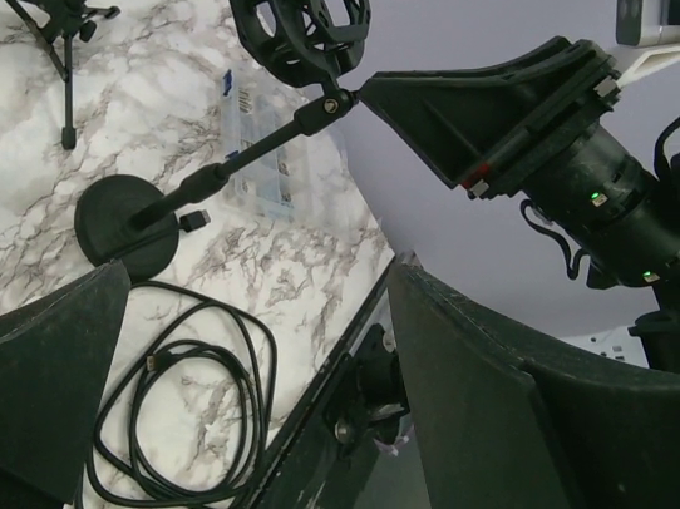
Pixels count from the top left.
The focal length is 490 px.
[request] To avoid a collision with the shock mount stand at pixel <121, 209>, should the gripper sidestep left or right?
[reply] Right.
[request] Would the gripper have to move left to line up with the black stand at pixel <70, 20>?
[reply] Yes.
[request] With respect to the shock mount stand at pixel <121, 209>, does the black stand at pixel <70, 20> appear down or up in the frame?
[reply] Up.
